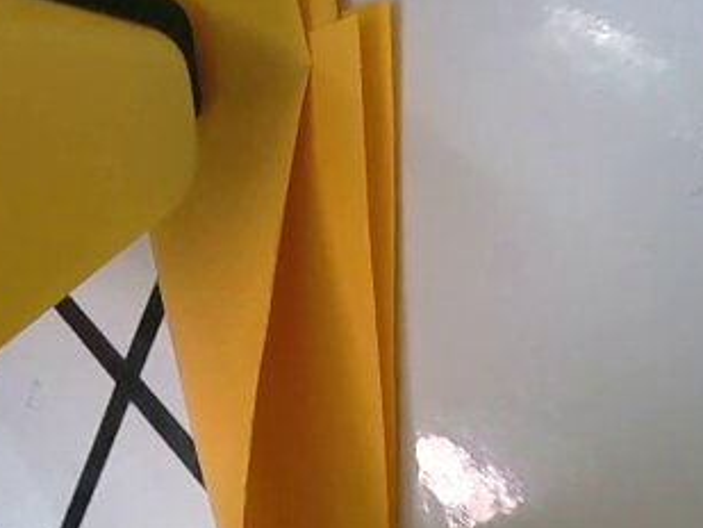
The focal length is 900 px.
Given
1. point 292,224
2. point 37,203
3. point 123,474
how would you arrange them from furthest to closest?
point 123,474, point 292,224, point 37,203

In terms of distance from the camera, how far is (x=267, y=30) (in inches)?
3.88

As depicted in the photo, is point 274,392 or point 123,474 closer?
point 274,392

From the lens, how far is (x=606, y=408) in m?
0.079

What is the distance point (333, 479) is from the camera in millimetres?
95

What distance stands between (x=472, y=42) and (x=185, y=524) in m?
0.069

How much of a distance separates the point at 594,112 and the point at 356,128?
2.4 cm

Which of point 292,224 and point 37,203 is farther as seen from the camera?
point 292,224

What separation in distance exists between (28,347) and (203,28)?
63 mm

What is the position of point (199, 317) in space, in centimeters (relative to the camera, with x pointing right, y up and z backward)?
(-1.9, -0.6, -10.8)

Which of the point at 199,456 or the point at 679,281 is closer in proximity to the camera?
the point at 679,281

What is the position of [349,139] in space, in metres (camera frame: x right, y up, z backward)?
(0.000, 0.013, -0.094)

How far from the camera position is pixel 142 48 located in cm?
8.1

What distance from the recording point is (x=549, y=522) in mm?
82

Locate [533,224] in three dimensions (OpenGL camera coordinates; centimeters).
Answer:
(1.6, 0.3, -8.4)

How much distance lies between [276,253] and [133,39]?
29 millimetres

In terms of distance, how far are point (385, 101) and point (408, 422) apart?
33mm

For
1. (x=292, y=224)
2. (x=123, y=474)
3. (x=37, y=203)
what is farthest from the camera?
(x=123, y=474)

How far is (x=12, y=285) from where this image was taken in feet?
0.243

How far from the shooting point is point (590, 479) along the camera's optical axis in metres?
0.080

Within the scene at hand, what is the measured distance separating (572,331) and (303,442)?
0.032m

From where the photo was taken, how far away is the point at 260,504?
101 millimetres

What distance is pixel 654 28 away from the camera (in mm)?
77
